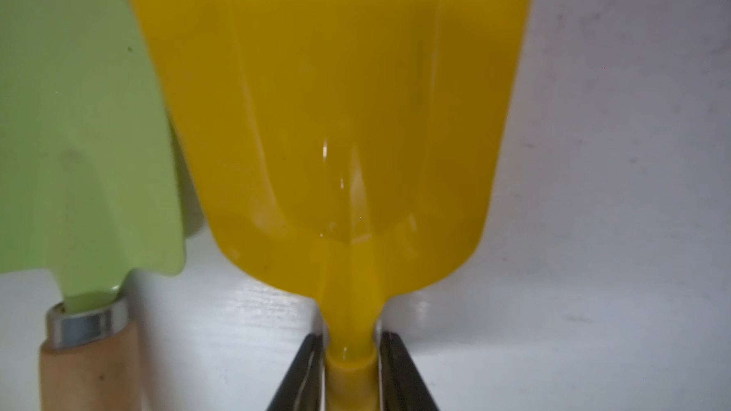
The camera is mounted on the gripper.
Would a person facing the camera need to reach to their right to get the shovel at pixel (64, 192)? yes
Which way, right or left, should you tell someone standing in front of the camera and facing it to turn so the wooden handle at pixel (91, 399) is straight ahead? right
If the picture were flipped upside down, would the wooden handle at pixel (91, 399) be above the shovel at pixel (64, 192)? yes
